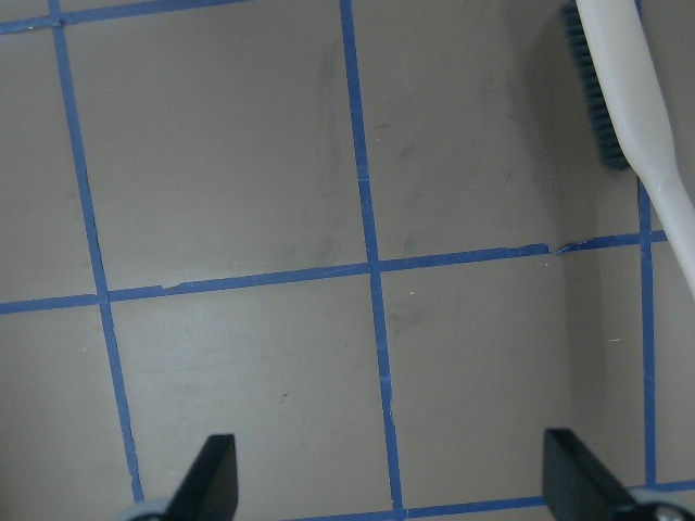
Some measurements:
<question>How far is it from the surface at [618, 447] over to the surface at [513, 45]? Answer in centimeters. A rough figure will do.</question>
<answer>38</answer>
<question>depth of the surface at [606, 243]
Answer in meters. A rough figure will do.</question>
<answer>0.44</answer>
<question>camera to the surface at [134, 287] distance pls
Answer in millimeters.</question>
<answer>451</answer>
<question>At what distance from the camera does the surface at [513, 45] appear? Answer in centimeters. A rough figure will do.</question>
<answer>42</answer>
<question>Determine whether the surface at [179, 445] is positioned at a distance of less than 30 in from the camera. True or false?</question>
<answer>True.</answer>
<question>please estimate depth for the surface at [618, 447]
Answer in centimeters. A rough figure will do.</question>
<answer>47</answer>
